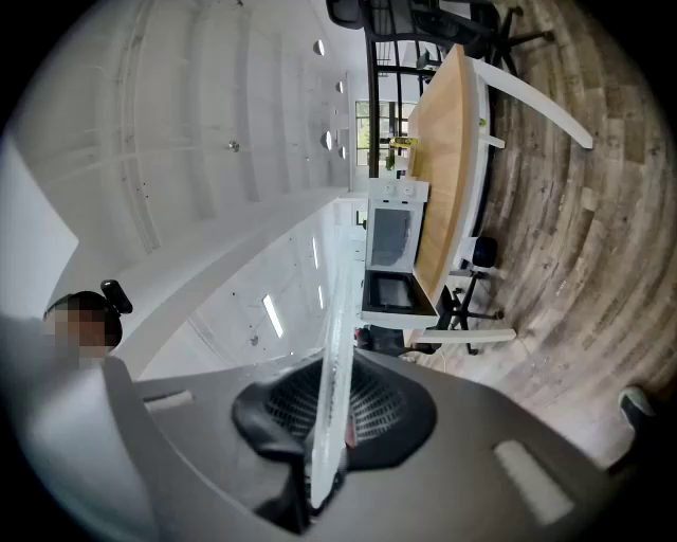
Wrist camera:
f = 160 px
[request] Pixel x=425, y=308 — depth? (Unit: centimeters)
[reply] 45.8 cm
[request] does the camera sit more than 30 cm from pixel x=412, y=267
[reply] Yes
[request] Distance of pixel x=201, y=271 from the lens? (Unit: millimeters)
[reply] 993 mm
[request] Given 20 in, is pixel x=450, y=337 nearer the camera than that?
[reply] No
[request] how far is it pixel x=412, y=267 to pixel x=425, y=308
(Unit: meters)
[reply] 0.317 m
